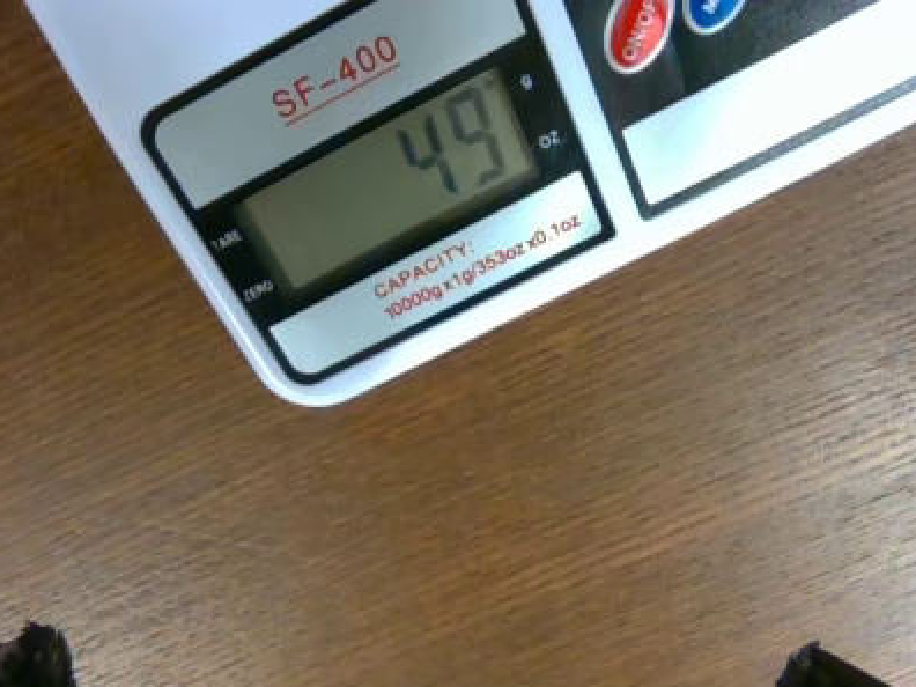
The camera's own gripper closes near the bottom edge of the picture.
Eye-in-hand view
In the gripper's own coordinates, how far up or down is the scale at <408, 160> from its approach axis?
Up by 5.5 centimeters.
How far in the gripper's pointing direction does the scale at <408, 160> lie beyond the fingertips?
6.9 centimeters.
